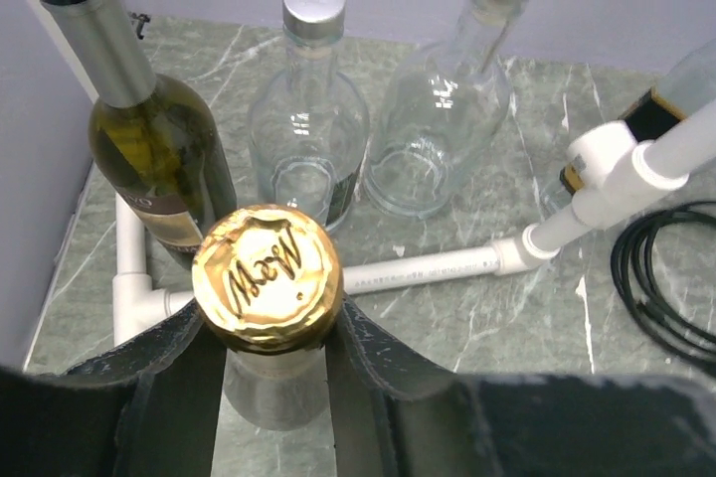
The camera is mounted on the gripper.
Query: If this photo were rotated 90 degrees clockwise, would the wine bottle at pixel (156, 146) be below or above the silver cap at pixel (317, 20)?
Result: above
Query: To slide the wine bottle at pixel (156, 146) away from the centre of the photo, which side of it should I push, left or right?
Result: right
